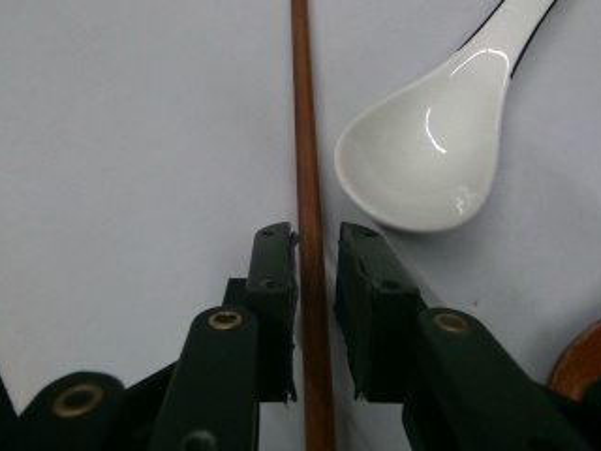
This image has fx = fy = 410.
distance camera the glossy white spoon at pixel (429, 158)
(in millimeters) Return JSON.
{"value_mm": 118}
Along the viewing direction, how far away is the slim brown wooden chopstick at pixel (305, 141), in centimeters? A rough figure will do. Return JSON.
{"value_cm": 13}
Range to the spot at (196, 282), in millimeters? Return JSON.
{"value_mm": 120}
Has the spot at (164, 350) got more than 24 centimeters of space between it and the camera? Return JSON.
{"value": false}
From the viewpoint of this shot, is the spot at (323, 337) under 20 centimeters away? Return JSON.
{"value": true}
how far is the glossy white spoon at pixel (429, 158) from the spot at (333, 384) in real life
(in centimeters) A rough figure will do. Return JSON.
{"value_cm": 7}
